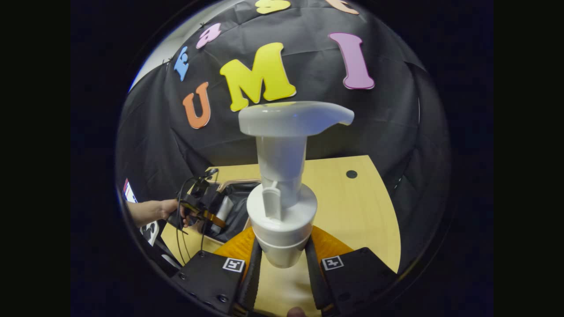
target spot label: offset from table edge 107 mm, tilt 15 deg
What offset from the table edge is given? The offset from the table edge is given as 107 mm.
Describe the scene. A gripper holds a white plastic object with a spout-like top above a light wood-coloured table. Behind it, colourful letters are fixed to a black cloth backdrop. At the left, a hand holds a dark device with cables.
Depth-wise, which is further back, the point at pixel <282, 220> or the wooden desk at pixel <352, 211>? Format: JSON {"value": "wooden desk"}
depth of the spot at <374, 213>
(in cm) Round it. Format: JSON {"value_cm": 40}
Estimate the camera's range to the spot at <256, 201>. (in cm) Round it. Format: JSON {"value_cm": 9}
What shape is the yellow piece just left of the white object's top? A letter M
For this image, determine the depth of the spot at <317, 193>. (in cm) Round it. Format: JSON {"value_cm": 57}
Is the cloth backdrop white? No, it's black.
